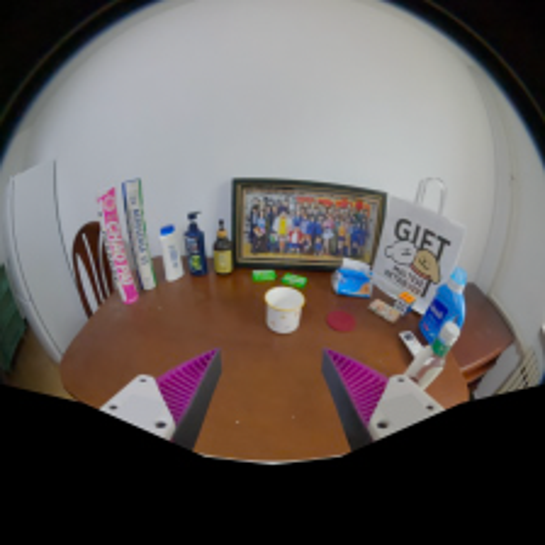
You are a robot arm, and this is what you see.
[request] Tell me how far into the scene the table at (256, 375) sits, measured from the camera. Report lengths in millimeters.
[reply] 423 millimeters
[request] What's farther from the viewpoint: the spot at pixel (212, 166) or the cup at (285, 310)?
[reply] the spot at pixel (212, 166)
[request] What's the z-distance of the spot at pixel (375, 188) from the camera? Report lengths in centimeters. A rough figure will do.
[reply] 77 centimeters
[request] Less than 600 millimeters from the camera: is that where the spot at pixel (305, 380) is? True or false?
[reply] true
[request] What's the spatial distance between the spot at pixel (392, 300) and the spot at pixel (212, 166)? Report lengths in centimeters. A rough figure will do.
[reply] 85 centimeters
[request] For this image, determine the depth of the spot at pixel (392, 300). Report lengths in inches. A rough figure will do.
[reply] 27 inches
